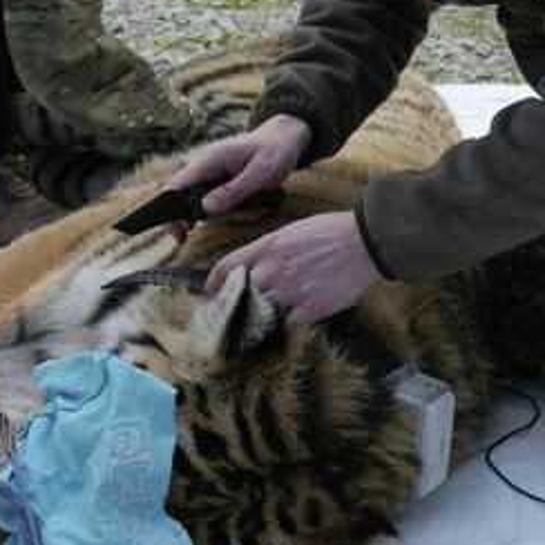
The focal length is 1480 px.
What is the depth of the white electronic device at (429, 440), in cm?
260.0
